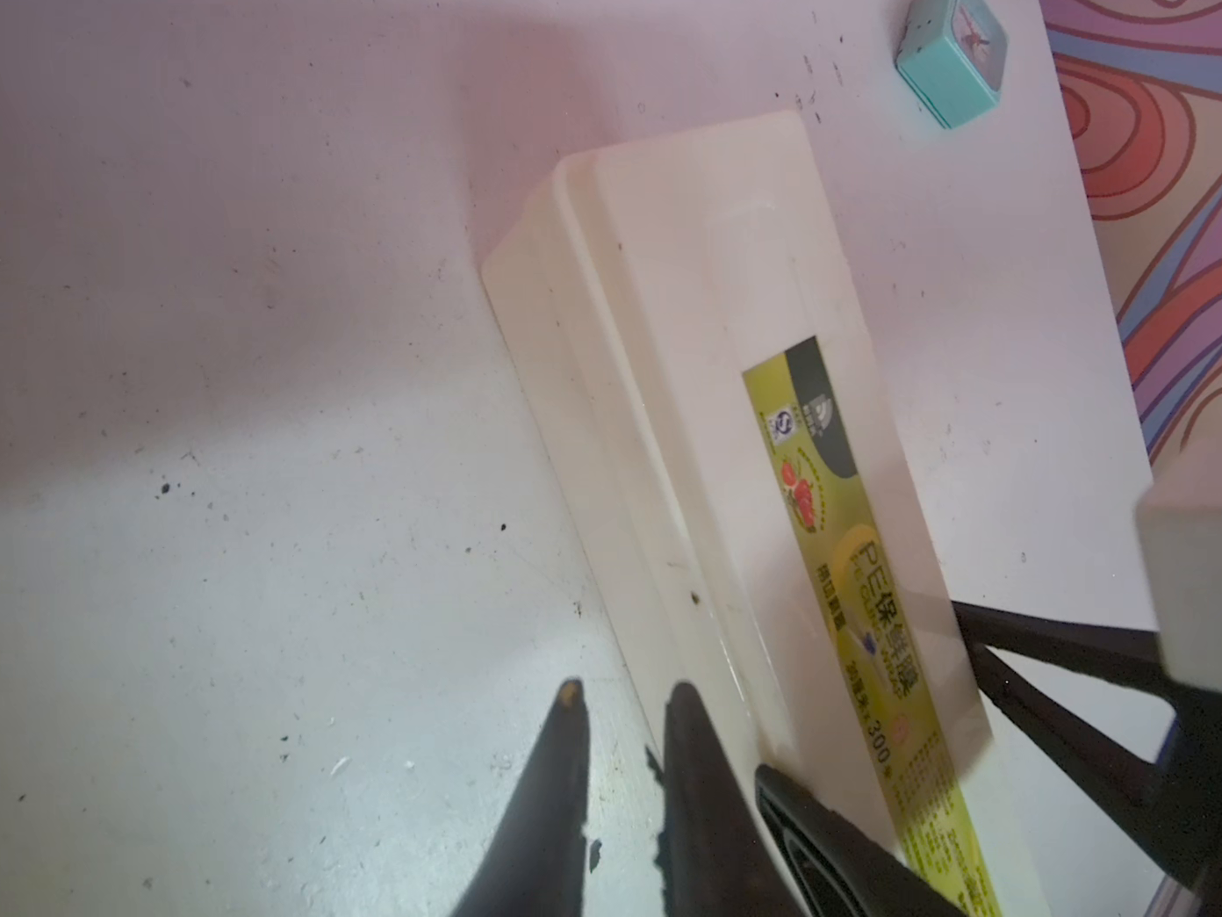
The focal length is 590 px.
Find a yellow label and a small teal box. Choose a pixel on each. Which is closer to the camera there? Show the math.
Yellow label: pixel (789, 387), depth ≈ 17.0 cm
Small teal box: pixel (953, 47), depth ≈ 33.1 cm
Compare the depths: 17.0 < 33.1
Answer: yellow label
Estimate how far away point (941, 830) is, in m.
0.18
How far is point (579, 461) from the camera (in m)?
0.19
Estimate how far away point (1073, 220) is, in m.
0.45
